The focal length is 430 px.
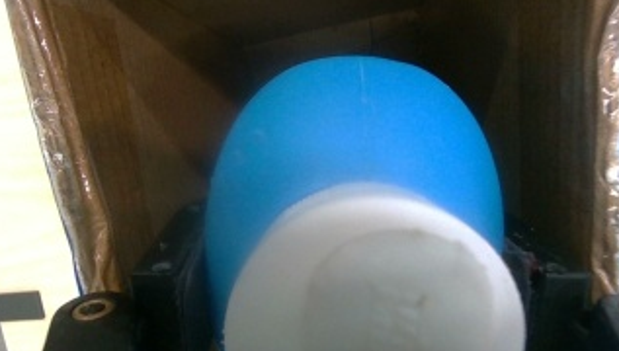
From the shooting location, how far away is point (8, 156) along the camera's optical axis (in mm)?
276

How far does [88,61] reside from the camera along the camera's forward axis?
87 mm

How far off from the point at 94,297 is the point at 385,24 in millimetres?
196

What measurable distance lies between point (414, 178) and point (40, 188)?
287 millimetres

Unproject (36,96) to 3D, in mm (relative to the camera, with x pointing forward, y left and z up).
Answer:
(75, 49, 14)

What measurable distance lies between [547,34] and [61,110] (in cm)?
8.5

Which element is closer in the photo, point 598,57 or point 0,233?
point 598,57

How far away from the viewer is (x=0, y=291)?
29.8 cm

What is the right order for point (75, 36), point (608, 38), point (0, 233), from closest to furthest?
1. point (608, 38)
2. point (75, 36)
3. point (0, 233)

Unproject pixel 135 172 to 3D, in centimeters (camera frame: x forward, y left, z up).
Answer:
(8.2, 3.4, 0.1)

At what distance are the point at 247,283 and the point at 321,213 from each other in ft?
0.05

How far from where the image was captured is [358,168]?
0.239 feet

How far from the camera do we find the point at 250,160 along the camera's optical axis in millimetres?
78

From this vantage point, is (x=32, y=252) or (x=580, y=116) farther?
(x=32, y=252)

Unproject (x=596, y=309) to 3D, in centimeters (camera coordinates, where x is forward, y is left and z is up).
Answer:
(6.7, -4.5, -2.1)

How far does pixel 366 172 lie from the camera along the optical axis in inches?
2.85

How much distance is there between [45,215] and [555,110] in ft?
1.01

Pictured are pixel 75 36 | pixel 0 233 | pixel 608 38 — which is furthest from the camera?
pixel 0 233

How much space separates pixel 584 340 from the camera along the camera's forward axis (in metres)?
0.07

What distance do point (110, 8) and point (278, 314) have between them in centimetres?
8.2

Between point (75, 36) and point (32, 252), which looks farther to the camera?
point (32, 252)

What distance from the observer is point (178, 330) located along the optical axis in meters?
0.07

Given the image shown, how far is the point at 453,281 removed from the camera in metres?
0.06
